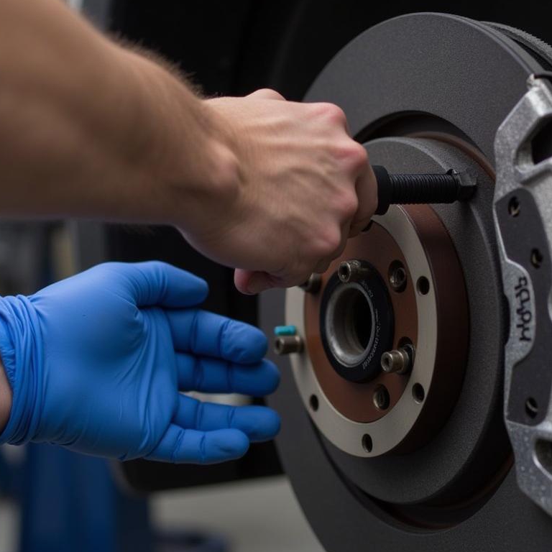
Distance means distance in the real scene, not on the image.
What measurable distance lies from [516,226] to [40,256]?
154 cm

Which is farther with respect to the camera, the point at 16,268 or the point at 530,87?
the point at 16,268

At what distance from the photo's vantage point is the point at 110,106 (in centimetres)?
47

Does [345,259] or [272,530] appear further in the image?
[272,530]

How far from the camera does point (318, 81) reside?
82 cm

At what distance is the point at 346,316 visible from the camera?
750 millimetres

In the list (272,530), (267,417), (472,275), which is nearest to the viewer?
(472,275)

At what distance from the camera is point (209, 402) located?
33.0 inches

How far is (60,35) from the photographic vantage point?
1.48 ft

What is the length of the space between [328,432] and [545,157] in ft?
1.06

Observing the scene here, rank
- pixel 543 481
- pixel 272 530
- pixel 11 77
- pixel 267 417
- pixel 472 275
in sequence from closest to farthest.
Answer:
pixel 11 77
pixel 543 481
pixel 472 275
pixel 267 417
pixel 272 530

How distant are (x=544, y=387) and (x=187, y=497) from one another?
203 centimetres

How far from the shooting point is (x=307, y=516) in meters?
0.82

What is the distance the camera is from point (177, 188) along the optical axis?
0.54 m

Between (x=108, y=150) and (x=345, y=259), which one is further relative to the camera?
(x=345, y=259)

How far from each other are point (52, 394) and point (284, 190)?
0.30m

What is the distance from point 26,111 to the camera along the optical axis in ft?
1.44

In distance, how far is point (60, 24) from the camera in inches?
17.8

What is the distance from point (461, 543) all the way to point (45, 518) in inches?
55.7

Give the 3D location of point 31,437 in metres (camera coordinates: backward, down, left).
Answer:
(-0.77, 0.15, 0.23)

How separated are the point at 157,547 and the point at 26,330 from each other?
4.00 feet

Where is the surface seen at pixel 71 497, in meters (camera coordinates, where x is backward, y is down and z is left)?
(-1.83, 0.49, 0.45)

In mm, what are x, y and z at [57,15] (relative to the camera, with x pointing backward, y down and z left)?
(-455, -140, 117)
